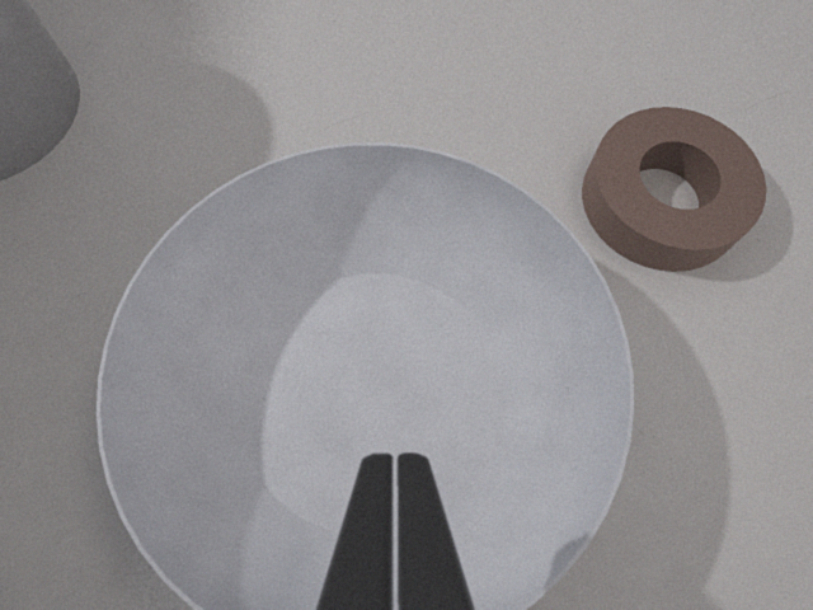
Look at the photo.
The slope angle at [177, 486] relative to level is 52 deg.
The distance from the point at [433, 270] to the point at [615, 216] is 2.9 inches.
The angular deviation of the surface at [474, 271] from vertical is 49 deg.
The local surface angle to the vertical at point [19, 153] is 0 deg.
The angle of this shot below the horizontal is 67 deg.
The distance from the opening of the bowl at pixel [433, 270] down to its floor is 1.6 inches.
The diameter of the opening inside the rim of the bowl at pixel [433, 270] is 6.1 inches.
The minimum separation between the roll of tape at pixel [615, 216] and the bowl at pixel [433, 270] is 1.6 inches.
